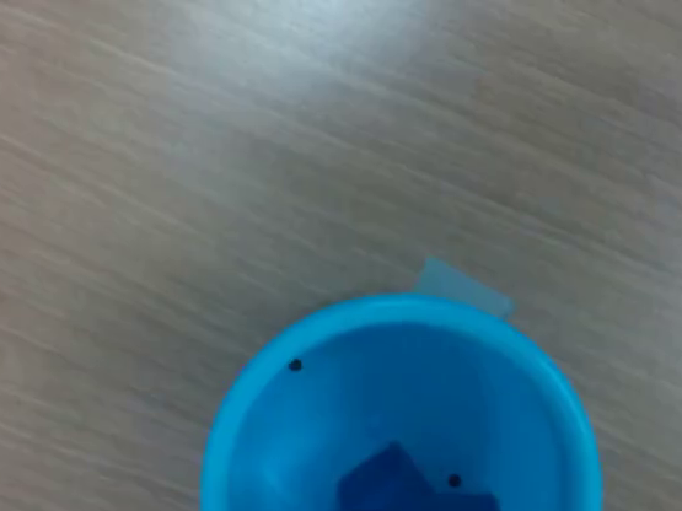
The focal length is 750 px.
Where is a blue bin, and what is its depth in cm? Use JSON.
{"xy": [433, 375], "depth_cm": 25.1}
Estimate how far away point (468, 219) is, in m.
0.252
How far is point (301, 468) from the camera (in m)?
0.255
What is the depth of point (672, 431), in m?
0.261
